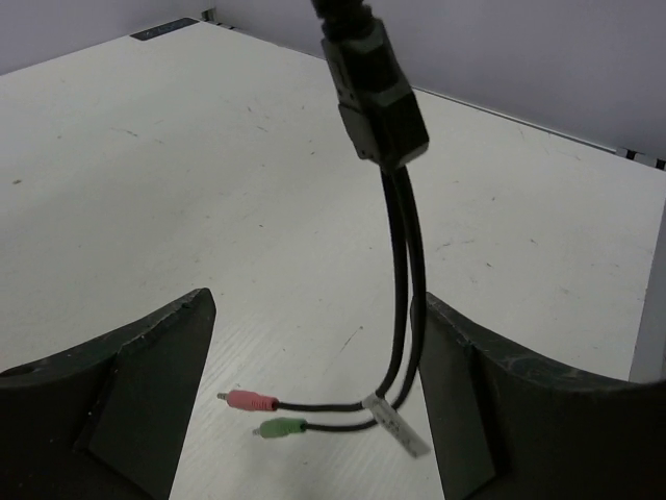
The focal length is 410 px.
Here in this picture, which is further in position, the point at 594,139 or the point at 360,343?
the point at 594,139

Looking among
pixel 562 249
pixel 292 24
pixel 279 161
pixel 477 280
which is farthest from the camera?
pixel 292 24

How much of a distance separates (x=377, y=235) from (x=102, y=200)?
23.5 cm

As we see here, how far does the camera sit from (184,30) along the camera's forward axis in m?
0.613

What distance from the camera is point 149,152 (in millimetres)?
396

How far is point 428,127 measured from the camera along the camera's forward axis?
1.453 feet

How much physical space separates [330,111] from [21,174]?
31.0 cm

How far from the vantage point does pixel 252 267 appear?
303 millimetres

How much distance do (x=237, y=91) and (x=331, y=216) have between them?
0.243m

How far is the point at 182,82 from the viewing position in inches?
19.60

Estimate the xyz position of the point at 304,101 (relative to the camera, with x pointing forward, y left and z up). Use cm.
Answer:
(47.5, 2.4, 17.7)

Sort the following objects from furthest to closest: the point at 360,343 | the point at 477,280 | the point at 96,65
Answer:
the point at 96,65 > the point at 477,280 > the point at 360,343

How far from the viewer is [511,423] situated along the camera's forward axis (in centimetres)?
6.9

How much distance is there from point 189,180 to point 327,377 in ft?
0.734

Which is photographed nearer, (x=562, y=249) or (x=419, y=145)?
(x=419, y=145)

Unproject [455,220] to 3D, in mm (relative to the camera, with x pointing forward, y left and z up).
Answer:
(344, -110, 28)

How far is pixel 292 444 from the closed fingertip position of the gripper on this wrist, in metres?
0.111

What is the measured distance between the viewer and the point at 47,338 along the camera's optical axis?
25.8 centimetres

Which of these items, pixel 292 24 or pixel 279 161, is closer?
pixel 279 161

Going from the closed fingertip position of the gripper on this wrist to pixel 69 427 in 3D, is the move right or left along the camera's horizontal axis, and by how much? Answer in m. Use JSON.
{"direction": "left", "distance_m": 0.038}

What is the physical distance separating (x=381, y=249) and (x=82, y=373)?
0.261m

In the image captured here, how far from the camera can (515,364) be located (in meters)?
0.081

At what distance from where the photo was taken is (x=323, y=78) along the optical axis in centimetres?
51.5

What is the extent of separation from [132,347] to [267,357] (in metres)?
0.168

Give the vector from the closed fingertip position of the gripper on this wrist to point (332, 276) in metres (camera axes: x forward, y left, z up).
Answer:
(0.150, -0.011, 0.000)

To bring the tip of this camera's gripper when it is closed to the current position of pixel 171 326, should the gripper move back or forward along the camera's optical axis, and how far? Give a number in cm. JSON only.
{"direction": "back", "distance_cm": 3.8}

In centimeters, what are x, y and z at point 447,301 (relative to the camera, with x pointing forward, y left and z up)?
(28.7, -8.6, -3.3)
